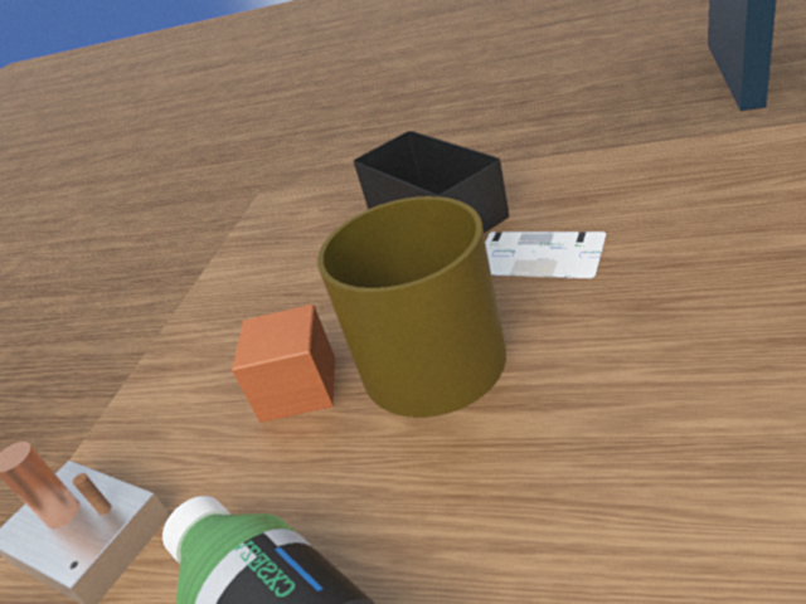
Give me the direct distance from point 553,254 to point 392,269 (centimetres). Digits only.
12.4
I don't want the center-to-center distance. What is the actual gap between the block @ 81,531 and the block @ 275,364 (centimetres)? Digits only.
7.1
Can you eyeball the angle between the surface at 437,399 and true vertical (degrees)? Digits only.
0
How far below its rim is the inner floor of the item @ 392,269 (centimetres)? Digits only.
8.6
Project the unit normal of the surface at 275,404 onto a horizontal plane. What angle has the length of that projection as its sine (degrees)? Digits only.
90
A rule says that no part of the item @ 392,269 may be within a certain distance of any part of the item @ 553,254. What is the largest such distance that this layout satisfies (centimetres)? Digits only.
3.4
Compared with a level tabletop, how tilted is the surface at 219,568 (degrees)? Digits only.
12
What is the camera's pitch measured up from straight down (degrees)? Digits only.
54
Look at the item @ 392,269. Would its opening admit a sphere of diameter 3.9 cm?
yes
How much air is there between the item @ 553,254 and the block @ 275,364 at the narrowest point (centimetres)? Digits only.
11.5
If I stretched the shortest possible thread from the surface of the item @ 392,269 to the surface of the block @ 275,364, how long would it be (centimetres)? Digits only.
1.8
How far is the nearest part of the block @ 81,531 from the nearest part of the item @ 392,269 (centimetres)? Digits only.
12.7
